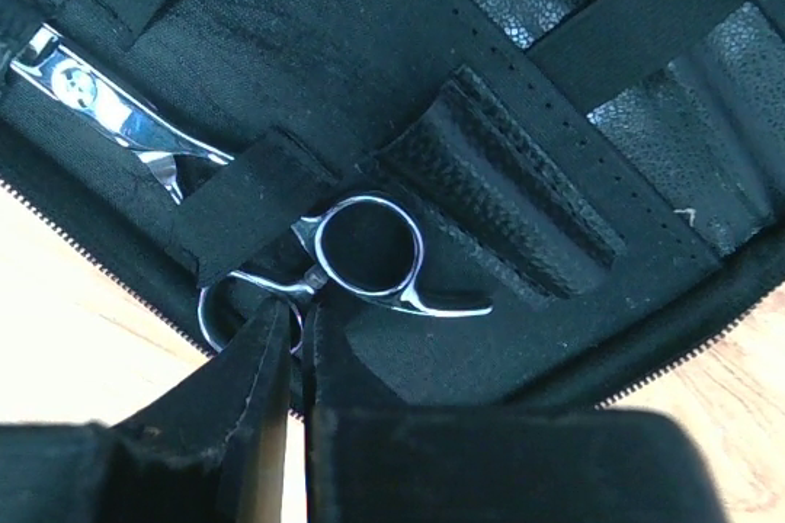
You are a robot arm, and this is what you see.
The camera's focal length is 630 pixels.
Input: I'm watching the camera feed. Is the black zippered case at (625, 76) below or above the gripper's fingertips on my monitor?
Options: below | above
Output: above
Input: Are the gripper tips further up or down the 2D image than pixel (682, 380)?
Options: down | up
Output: up
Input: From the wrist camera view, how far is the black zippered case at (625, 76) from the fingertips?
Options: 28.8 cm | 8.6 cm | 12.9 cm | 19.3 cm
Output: 8.6 cm
